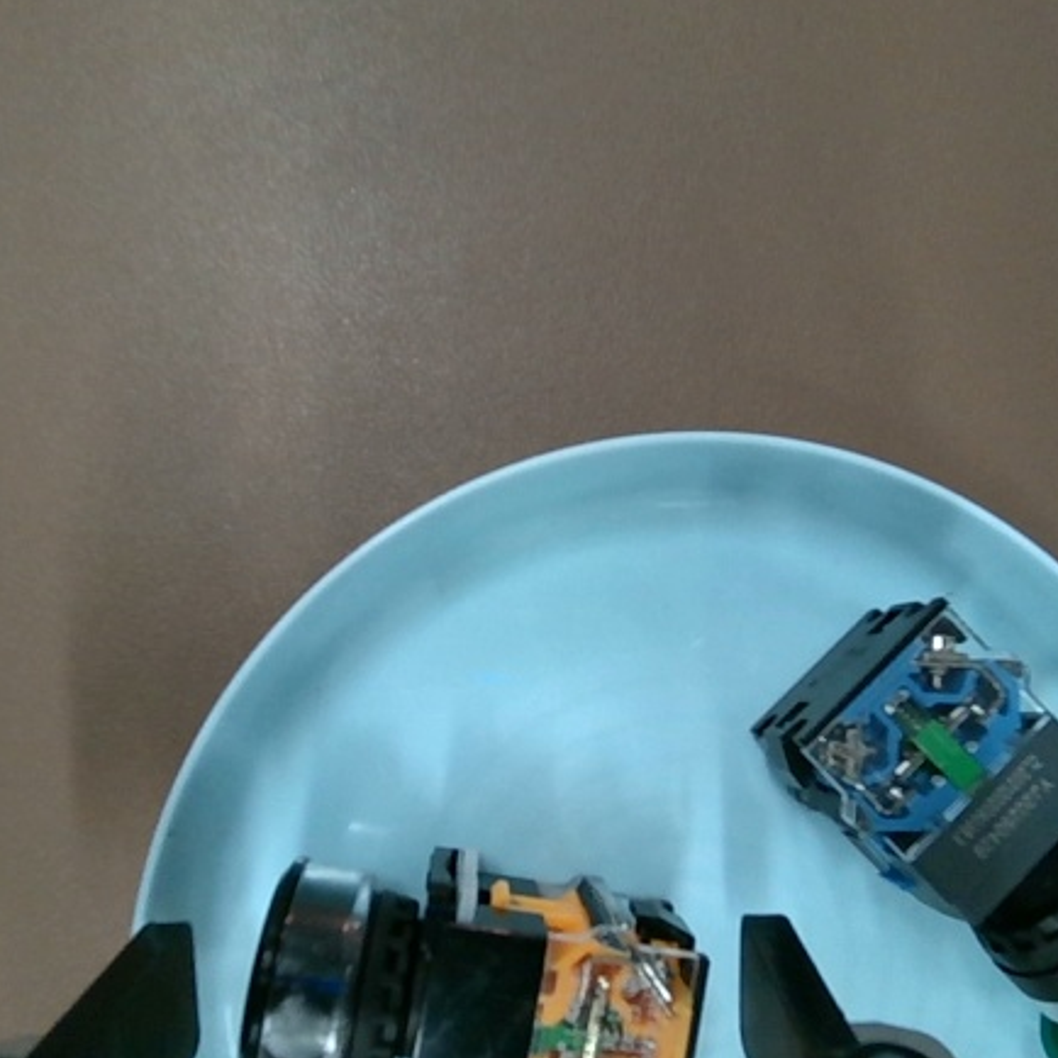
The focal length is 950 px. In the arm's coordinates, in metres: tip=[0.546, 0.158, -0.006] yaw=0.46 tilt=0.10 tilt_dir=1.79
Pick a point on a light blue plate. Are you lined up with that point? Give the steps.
Light blue plate: pixel (532, 676)
Spot straight below the gripper: (472, 940)
Offset right in the picture ≈ 0.011 m
Offset up in the picture ≈ 0.046 m
Picture right, in the arm's axes = (cos(yaw), sin(yaw)) = (cos(0.46), sin(0.46)) = (0.896, 0.444)
Picture up, in the arm's axes = (-sin(yaw), cos(yaw)) = (-0.444, 0.896)
Move = offset right × picture right + offset up × picture up = 0.011 × (0.896, 0.444) + 0.046 × (-0.444, 0.896) = (-0.011, 0.046) m
Target = tip + move = (0.546, 0.158) + (-0.011, 0.046) = (0.535, 0.204) m
Distance to move = √((-0.011)² + 0.046²) = 0.047 m
Lined up (within 0.02 m)? 0.047 ≥ 0.02, so no
